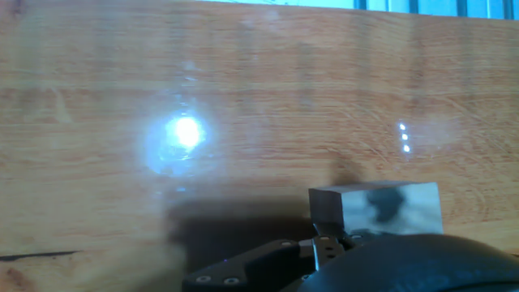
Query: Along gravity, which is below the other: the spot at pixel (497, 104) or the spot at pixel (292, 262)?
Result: spot at pixel (497, 104)
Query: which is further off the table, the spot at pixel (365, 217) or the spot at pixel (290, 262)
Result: spot at pixel (290, 262)
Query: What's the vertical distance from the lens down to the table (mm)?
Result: 253
